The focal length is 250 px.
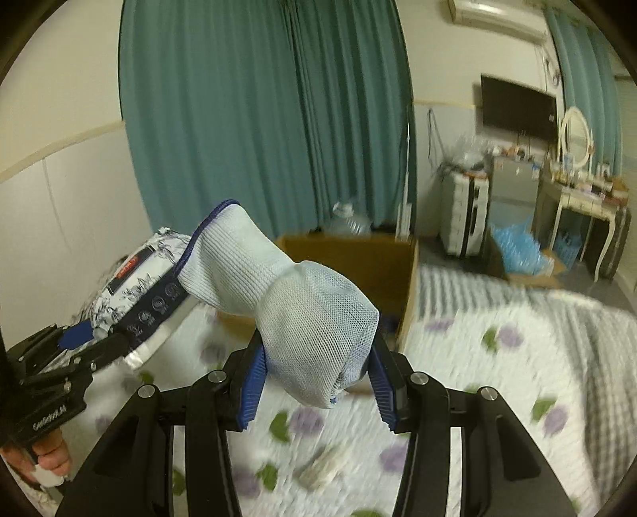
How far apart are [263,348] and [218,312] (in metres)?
0.196

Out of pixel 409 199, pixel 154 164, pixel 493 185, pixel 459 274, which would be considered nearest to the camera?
pixel 459 274

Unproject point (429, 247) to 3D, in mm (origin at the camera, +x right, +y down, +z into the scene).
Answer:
(893, -151, 1834)

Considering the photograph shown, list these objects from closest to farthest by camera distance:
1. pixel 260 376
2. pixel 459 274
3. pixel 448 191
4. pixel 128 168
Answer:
pixel 260 376
pixel 459 274
pixel 128 168
pixel 448 191

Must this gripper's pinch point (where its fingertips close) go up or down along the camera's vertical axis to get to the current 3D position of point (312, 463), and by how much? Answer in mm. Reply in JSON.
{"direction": "down", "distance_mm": 180}

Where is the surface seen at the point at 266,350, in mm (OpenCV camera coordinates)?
(-23, 38, 105)

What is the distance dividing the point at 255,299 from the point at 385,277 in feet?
0.958

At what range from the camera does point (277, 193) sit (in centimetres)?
161.3

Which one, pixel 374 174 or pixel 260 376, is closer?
pixel 260 376

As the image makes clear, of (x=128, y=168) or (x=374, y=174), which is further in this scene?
(x=374, y=174)

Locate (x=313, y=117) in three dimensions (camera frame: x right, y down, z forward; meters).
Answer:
(-0.044, -1.249, 1.783)

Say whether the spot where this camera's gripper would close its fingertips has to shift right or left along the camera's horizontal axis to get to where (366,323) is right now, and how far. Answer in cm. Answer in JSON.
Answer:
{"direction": "right", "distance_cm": 2.0}

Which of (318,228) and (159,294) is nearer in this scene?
(159,294)

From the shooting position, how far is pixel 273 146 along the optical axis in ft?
4.880

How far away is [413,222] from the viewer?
1.986 m

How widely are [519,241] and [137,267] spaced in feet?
5.231

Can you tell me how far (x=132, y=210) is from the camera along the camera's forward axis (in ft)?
2.127

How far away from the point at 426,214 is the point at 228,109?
5.509 feet

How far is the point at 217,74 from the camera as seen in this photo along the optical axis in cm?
90.6

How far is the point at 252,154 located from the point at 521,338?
57.95 inches

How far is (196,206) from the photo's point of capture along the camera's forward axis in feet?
3.307

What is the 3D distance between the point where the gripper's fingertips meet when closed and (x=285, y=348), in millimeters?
32

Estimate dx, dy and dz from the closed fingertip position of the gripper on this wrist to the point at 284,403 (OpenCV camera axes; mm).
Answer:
(-45, 138, 149)

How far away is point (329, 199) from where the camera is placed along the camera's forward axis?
7.166 ft

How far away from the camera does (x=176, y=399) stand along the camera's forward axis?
6.4 cm

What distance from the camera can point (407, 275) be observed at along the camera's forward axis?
360mm

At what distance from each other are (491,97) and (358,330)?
208.2 centimetres
